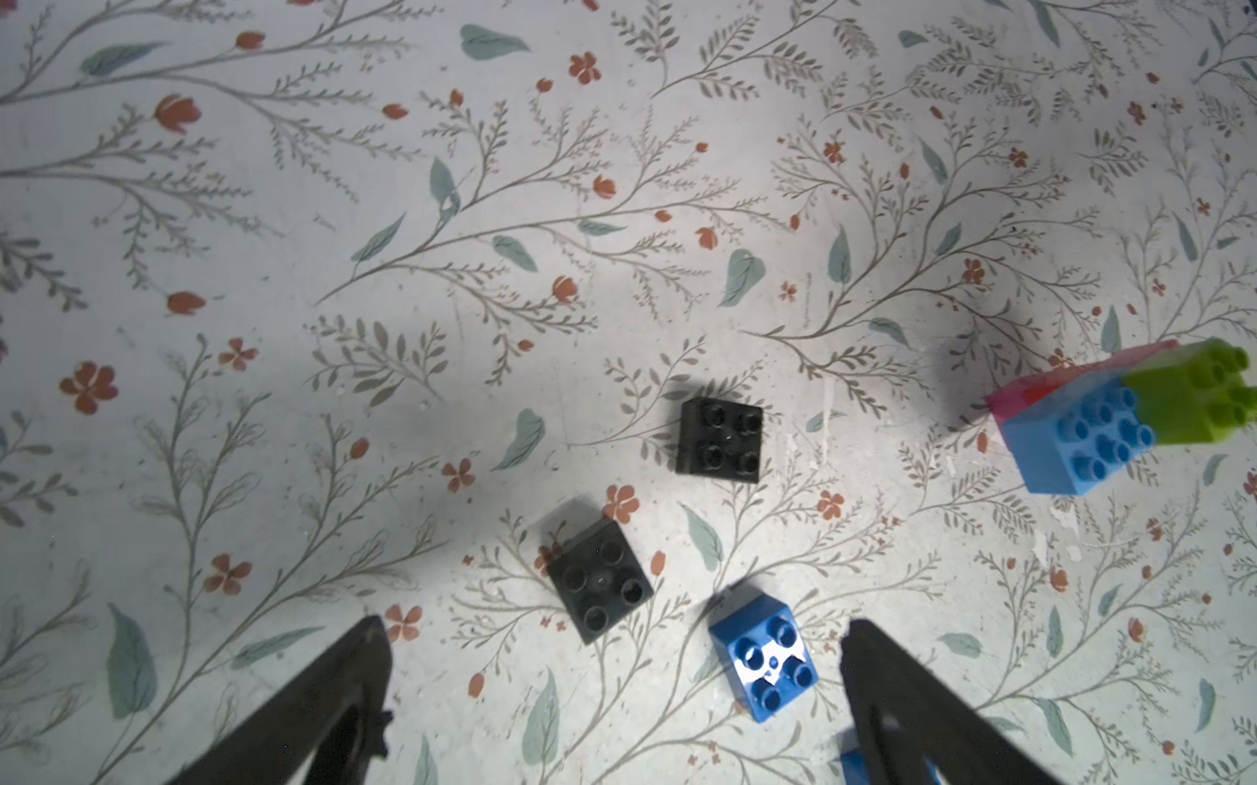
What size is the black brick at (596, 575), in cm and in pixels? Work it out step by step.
Real size ≈ 3.4 cm
Endpoints: (576, 537), (620, 620)
Size in pixels = √((620 − 576)² + (620 − 537)²) = 94 px
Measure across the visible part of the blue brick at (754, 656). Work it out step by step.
Real size ≈ 3.3 cm
Endpoints: (726, 669), (802, 637)
Size in pixels = √((802 − 726)² + (669 − 637)²) = 82 px
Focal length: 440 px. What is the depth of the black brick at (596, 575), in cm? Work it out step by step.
Depth = focal length × real size ÷ size in pixels = 440 × 3.4 ÷ 94 = 15.9 cm
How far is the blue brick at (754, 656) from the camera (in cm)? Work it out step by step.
Depth = focal length × real size ÷ size in pixels = 440 × 3.3 ÷ 82 = 17.7 cm
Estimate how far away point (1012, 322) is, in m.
0.259
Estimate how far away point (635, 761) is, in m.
0.177
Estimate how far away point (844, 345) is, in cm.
23.0
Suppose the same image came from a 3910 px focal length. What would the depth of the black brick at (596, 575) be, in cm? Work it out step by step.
Depth = focal length × real size ÷ size in pixels = 3910 × 3.4 ÷ 94 = 141.4 cm
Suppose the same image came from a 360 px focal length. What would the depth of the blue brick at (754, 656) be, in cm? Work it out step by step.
Depth = focal length × real size ÷ size in pixels = 360 × 3.3 ÷ 82 = 14.5 cm
